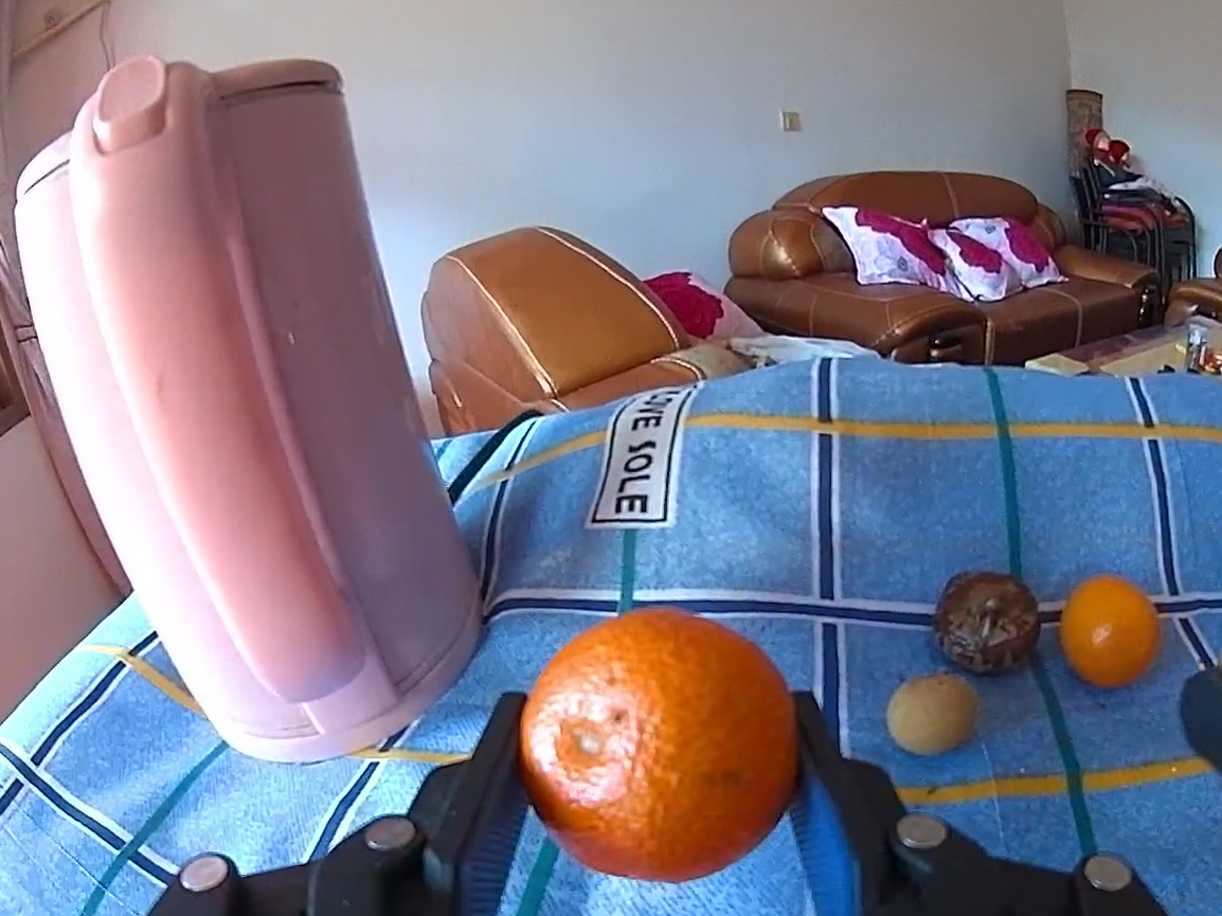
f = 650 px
Operator: In which direction, right or left, would the tall pink jug travel across the frame if it were taken away from the middle?
Robot: Left.
Operator: Of the two upright gridlines in a rule-of-thirds overlay, which one, left or right, is more distant from the tall pink jug?
Robot: Right.
